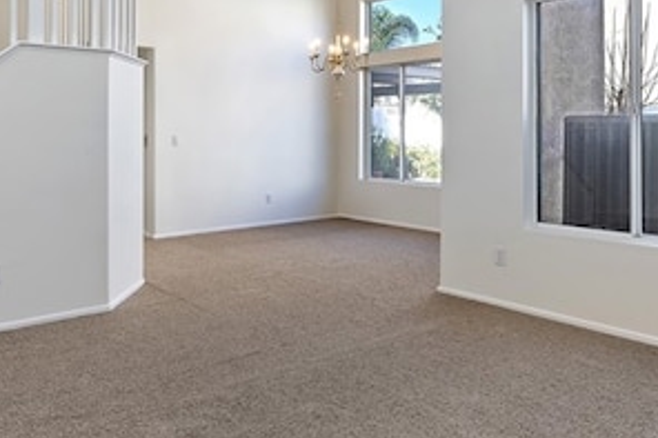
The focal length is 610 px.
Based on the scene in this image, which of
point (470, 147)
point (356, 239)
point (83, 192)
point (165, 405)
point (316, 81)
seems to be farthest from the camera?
point (316, 81)

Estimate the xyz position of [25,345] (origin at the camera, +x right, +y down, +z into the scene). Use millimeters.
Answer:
(-1824, 743, 3639)

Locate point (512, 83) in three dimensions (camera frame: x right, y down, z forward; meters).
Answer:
(1.33, -1.02, 4.56)

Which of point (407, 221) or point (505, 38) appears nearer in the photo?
point (505, 38)

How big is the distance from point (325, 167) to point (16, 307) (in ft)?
19.4

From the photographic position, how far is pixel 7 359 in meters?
3.42

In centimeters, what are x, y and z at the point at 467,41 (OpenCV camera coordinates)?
(107, -141, 478)

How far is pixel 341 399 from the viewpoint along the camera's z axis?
124 inches

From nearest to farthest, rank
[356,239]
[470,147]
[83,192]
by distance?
[83,192] → [470,147] → [356,239]

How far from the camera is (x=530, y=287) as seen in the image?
4.70m

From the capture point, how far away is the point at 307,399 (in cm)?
312

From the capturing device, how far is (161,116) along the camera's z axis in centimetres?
727

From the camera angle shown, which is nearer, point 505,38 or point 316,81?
point 505,38

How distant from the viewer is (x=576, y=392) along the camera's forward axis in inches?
132

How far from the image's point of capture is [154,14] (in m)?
7.03

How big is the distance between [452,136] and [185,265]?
280 cm

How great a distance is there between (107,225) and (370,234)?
13.9 ft

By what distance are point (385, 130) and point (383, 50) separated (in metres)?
1.15

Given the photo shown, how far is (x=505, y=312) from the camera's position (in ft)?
15.5

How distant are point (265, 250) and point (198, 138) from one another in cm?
191

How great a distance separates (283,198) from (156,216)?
6.65 ft

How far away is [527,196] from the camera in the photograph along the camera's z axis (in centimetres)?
464
